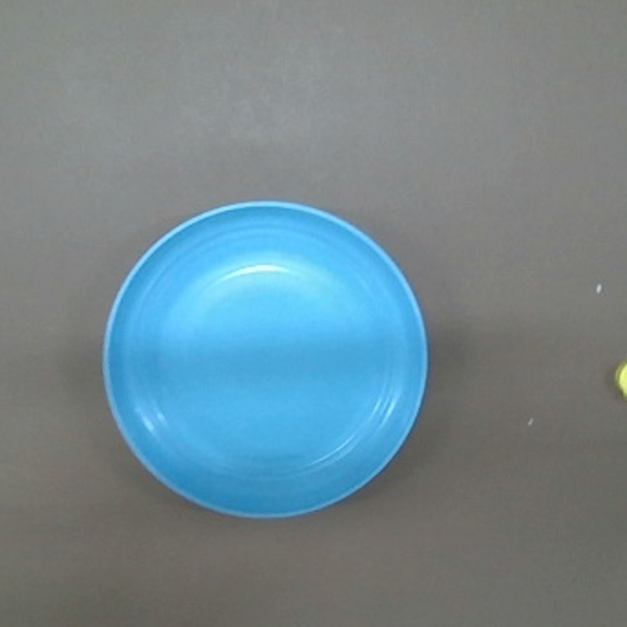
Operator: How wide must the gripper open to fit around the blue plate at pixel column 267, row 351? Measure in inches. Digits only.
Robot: 7.7
